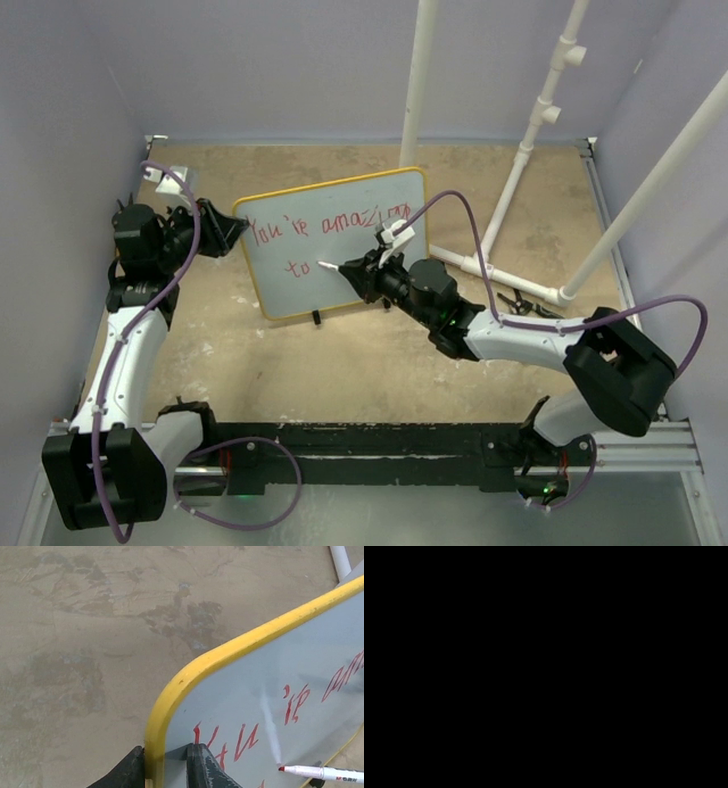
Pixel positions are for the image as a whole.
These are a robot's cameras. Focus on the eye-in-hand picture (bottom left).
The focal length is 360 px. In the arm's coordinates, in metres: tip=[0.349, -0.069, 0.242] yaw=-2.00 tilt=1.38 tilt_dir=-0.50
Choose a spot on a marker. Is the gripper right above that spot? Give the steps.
Marker: at (331, 776)
Spot straight below the gripper: (171, 749)
Error right in the image ≈ 0.158 m
Error up in the image ≈ 0.029 m, after correcting for the viewing angle (in raw pixels, the point is below the landing spot)
Image right, in the arm's axes = (cos(yaw), sin(yaw)) = (cos(-2.00), sin(-2.00)) = (-0.416, -0.909)
Image up, in the arm's axes = (-sin(yaw), cos(yaw)) = (0.909, -0.416)
Move = error right × image right + error up × image up = 0.158 × (-0.416, -0.909) + 0.029 × (0.909, -0.416) = (-0.039, -0.156) m
New position = tip + move = (0.349, -0.069) + (-0.039, -0.156) = (0.310, -0.225) m
Distance to move = √((-0.039)² + (-0.156)²) = 0.161 m
Lined up (within 0.02 m)? 0.161 ≥ 0.02, so no
